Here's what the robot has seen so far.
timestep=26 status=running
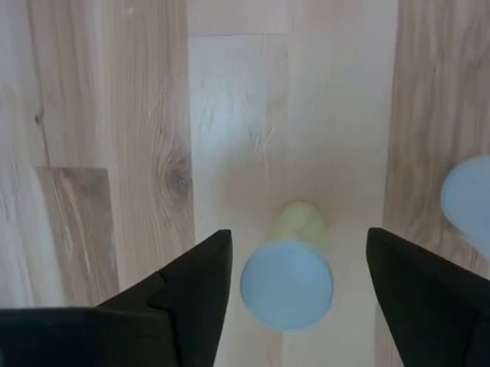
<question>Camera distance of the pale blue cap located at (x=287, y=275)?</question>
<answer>0.089 metres</answer>
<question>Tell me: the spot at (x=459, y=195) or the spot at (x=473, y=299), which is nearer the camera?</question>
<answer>The spot at (x=473, y=299)</answer>
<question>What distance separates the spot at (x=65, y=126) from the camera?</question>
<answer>0.168 metres</answer>
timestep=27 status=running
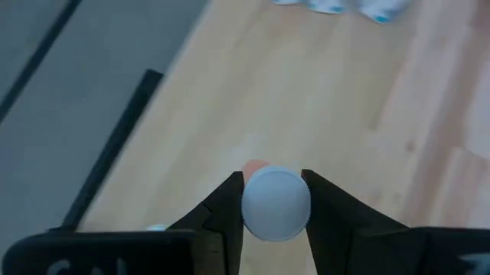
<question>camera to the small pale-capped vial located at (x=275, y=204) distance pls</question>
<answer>0.091 metres</answer>
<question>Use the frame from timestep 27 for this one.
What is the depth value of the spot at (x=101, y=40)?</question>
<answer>1.270 metres</answer>
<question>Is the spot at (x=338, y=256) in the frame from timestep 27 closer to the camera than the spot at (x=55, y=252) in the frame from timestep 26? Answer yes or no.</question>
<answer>Yes</answer>
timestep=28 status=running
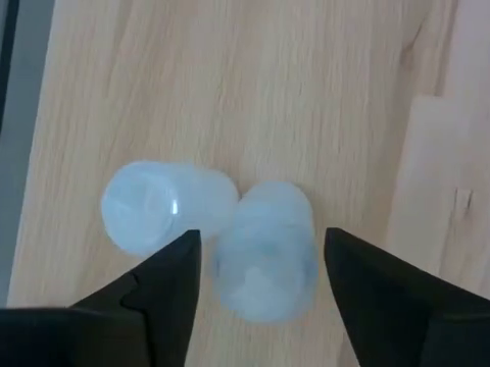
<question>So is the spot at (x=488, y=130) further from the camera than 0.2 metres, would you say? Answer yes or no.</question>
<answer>Yes</answer>
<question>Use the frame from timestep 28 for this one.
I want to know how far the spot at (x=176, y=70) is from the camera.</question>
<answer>0.171 metres</answer>
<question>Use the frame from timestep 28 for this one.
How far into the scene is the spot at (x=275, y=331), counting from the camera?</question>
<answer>0.154 metres</answer>
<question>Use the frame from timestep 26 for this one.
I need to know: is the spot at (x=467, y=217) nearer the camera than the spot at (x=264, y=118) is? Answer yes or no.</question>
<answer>Yes</answer>
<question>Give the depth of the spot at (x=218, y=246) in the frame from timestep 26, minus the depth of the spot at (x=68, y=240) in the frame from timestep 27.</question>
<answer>0.055 metres</answer>
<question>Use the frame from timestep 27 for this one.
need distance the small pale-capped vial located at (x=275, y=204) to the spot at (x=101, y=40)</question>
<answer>1.507 metres</answer>
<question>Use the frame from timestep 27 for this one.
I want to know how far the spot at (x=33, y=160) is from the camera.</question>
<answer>1.160 metres</answer>
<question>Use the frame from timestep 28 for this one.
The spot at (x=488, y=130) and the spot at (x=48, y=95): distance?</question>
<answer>0.313 metres</answer>
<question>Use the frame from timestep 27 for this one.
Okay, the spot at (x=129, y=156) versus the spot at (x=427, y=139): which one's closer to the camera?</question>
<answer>The spot at (x=129, y=156)</answer>
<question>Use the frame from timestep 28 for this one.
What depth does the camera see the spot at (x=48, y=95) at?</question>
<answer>0.195 metres</answer>
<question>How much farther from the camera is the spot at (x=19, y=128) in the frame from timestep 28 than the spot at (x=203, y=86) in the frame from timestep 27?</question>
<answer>1.072 metres</answer>
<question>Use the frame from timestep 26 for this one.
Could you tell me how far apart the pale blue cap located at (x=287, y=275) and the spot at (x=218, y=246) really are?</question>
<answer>0.020 metres</answer>
